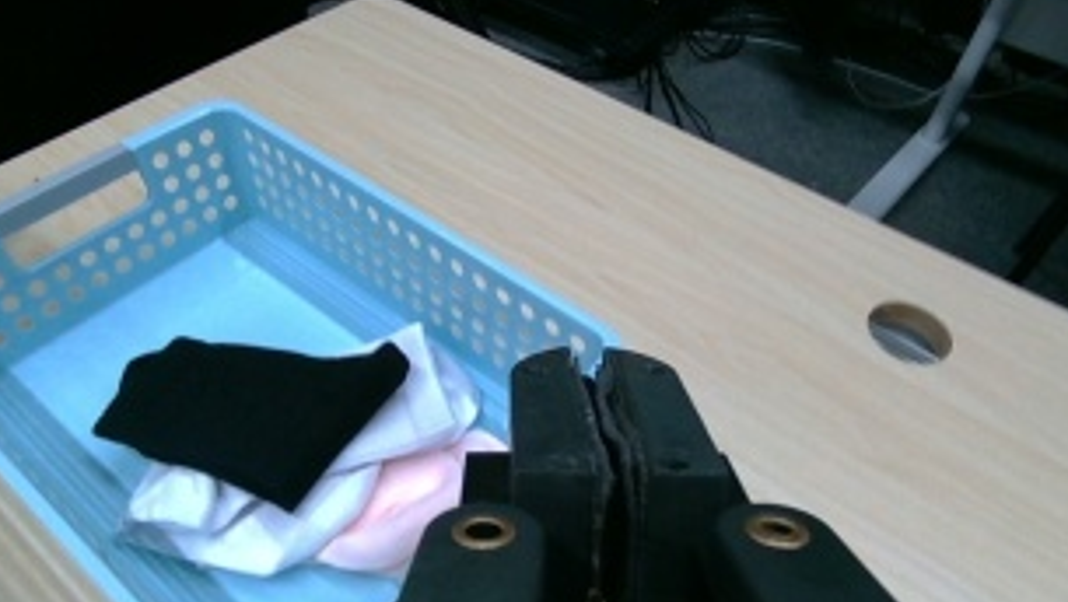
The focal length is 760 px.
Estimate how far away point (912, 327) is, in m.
0.475
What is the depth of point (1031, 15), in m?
1.353
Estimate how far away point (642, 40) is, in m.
1.737
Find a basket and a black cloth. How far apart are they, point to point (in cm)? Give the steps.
Basket: pixel (260, 250), depth ≈ 47.5 cm
Black cloth: pixel (239, 411), depth ≈ 35.8 cm
Difference across the image ≈ 9.8 cm
Depth difference = 47.5 - 35.8 = 11.7 cm
Total distance = √(difference across the image² + depth difference²) = √(9.8² + 11.7²) = 15.3 cm
